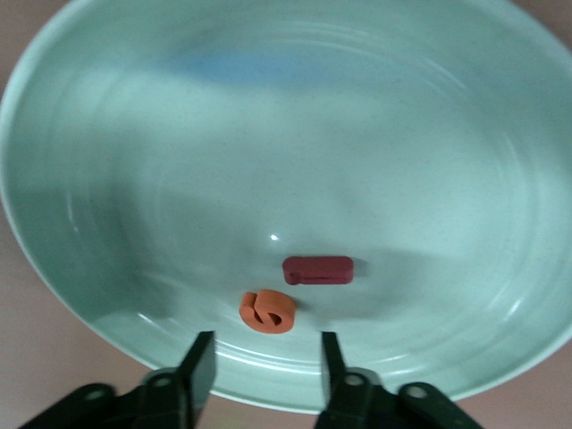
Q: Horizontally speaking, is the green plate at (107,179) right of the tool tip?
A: Nope.
